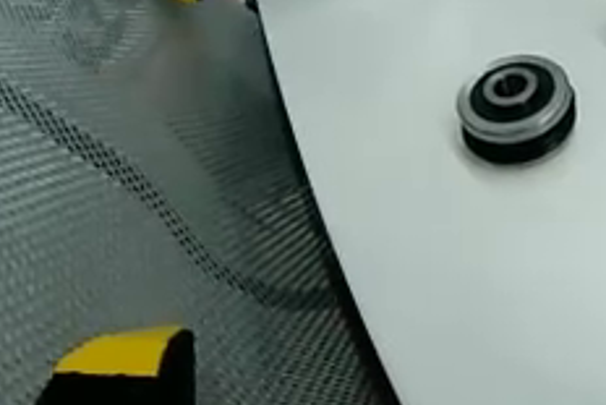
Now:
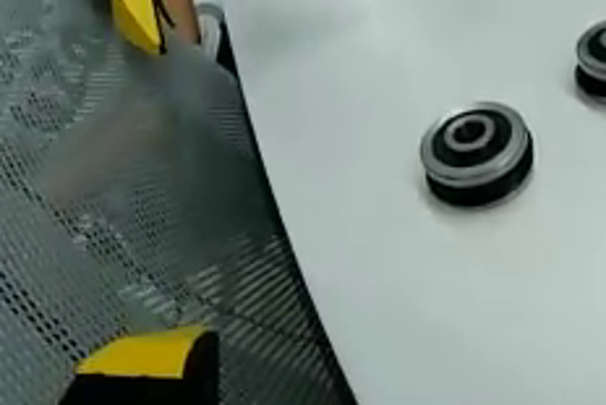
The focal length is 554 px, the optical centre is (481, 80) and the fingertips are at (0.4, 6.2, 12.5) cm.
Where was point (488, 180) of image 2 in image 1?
[527, 137]
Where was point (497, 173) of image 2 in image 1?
[537, 131]
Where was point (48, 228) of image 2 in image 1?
[70, 171]
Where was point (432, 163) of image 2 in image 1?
[469, 116]
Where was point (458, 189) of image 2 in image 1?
[495, 145]
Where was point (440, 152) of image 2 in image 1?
[478, 106]
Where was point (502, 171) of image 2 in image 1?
[543, 128]
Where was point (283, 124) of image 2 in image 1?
[310, 73]
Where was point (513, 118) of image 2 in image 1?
[556, 73]
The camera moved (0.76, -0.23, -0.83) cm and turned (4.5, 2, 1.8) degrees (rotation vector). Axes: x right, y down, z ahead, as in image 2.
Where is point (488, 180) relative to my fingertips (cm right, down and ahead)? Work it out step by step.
In image 1: (527, 137)
Lens distortion: small
Without the rotation = (527, 137) rotated by (-4.5, -2, -1.8) degrees = (510, 180)
Shift in x = 510 - 488 = 22 px
Pixels from centre = 510 - 481 = 29 px
Depth = (focal length * move right - pixels from centre * move ahead) / shift = (554 * 0.76 - 29 * (-0.83)) / 22 = (421.04 - (-24.07)) / 22 = 445.11 / 22 = 20.2 cm
Right of the camera = (x - centre x) * depth / focal length = (488 - 481) * 20.2 / 554 = 0.3 cm
Down from the camera = (y - centre y) * depth / focal length = (180 - 80) * 20.2 / 554 = 3.6 cm
From the fingertips = (right, down, depth) - fingertips = (0.3, 3.6, 20.2) - (0.4, 6.2, 12.5) = (-0.1, -2.6, 7.7) cm
Would the fingertips close on that exact spot? no
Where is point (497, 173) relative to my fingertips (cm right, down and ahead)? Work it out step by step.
In image 1: (537, 131)
Lens distortion: small
Without the rotation = (537, 131) rotated by (-4.5, -2, -1.8) degrees = (520, 174)
Shift in x = 520 - 497 = 23 px
Pixels from centre = 520 - 481 = 39 px
Depth = (focal length * move right - pixels from centre * move ahead) / shift = (554 * 0.76 - 39 * (-0.83)) / 23 = (421.04 - (-32.37)) / 23 = 453.41 / 23 = 19.7 cm
Right of the camera = (x - centre x) * depth / focal length = (497 - 481) * 19.7 / 554 = 0.6 cm
Down from the camera = (y - centre y) * depth / focal length = (173 - 80) * 19.7 / 554 = 3.3 cm
From the fingertips = (right, down, depth) - fingertips = (0.6, 3.3, 19.7) - (0.4, 6.2, 12.5) = (0.2, -2.9, 7.2) cm
Would the fingertips close on that exact spot? no
